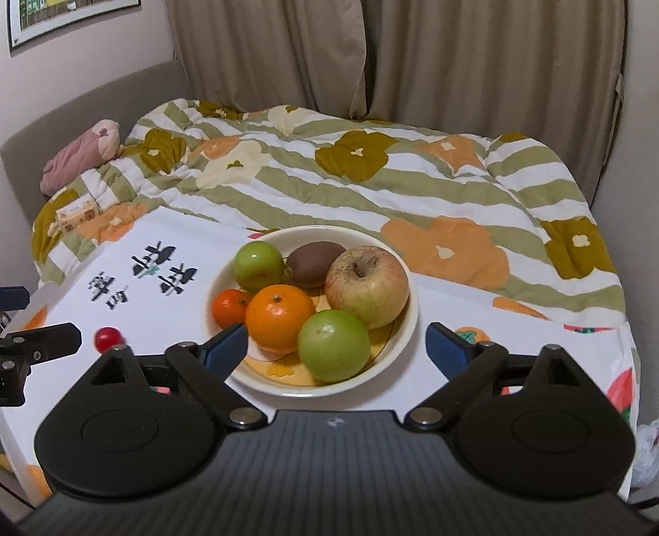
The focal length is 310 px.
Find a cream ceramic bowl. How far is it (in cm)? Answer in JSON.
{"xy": [406, 330], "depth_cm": 23.9}
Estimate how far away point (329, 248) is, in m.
0.31
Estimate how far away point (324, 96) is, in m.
1.17
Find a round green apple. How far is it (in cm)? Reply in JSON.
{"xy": [334, 345], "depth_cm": 20.4}
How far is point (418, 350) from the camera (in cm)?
26.1
